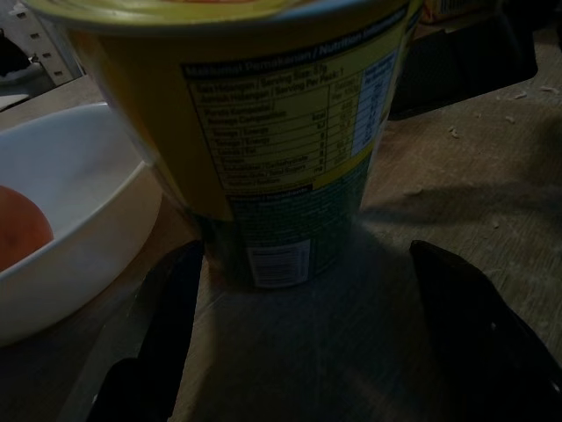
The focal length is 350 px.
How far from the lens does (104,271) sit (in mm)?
140

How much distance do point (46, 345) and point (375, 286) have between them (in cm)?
13.4

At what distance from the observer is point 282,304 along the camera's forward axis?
5.23 inches

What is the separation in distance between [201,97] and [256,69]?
1.2 centimetres

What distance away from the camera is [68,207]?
0.696 feet

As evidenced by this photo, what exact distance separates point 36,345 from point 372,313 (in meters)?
0.136

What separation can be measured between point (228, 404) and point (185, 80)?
96 millimetres

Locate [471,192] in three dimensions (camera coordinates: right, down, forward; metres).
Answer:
(0.086, -0.011, 0.158)

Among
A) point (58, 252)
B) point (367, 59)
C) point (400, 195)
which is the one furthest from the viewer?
point (400, 195)

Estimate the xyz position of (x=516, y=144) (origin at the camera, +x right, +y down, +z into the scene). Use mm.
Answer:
(120, -37, 177)

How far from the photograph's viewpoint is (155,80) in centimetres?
6.2

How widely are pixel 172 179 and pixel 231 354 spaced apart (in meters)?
0.068

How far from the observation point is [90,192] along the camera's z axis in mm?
215

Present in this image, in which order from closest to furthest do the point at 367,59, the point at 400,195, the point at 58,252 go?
1. the point at 367,59
2. the point at 58,252
3. the point at 400,195

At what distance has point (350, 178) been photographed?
9.3 centimetres

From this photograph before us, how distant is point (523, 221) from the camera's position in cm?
14.0

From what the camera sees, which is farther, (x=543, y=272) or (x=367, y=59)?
(x=543, y=272)

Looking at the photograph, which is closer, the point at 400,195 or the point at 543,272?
the point at 543,272

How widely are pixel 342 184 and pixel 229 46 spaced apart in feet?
0.155

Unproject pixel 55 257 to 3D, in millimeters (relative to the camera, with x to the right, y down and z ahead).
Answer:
(-75, 13, 116)

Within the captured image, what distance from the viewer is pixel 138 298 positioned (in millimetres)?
76

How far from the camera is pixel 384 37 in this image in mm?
63

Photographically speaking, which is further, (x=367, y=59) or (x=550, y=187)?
(x=550, y=187)
